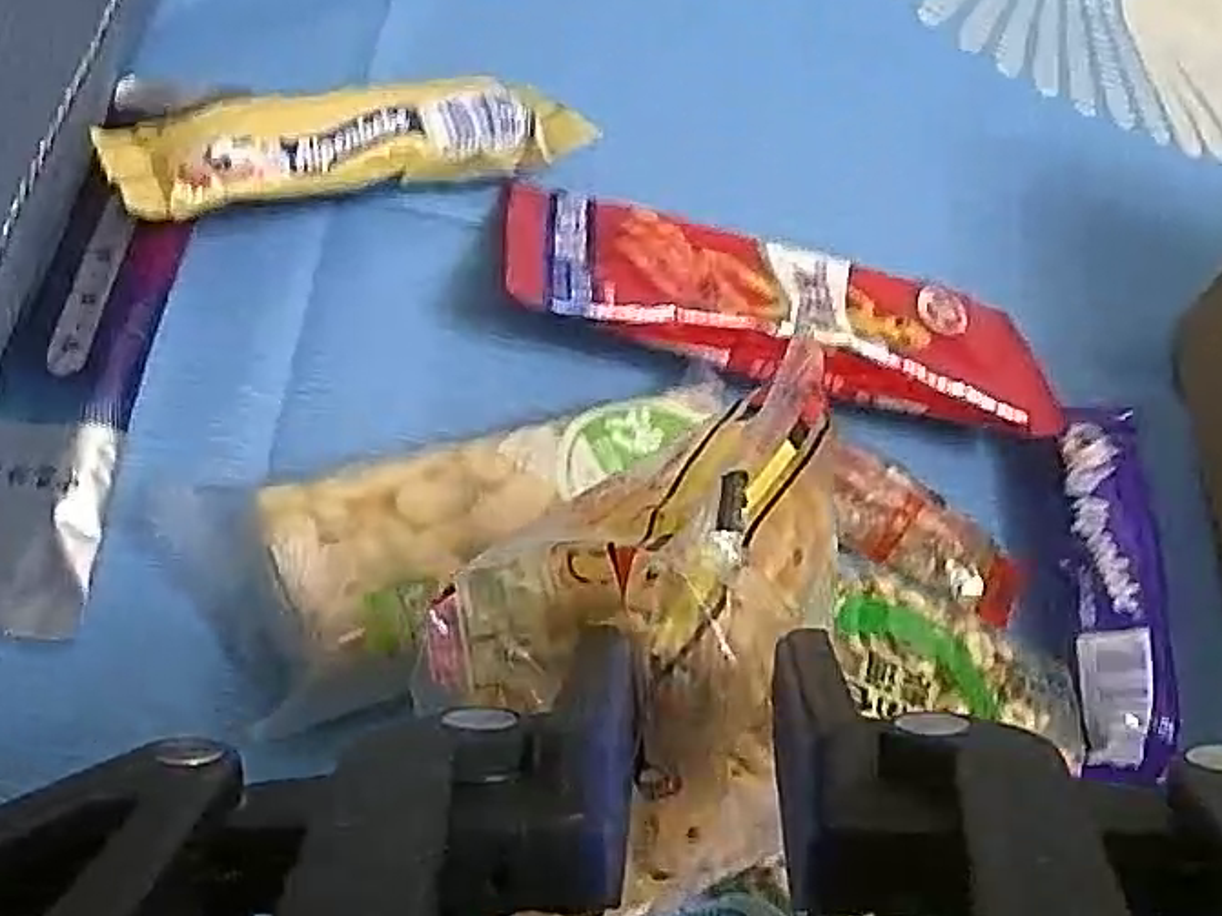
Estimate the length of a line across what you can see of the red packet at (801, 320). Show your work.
Real span ≈ 14.2 cm
Opposite edges: (505, 242), (1049, 386)
Apparent span = √((1049 − 505)² + (386 − 242)²) = 563 px
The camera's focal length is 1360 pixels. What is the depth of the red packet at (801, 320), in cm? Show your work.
Depth = focal length × real span / apparent span = 1360 × 14.2 / 563 = 34.3 cm
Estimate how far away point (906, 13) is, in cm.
45.7
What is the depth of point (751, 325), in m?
0.321
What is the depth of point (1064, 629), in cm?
31.4
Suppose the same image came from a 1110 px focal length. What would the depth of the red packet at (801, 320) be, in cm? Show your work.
Depth = focal length × real span / apparent span = 1110 × 14.2 / 563 = 28.0 cm
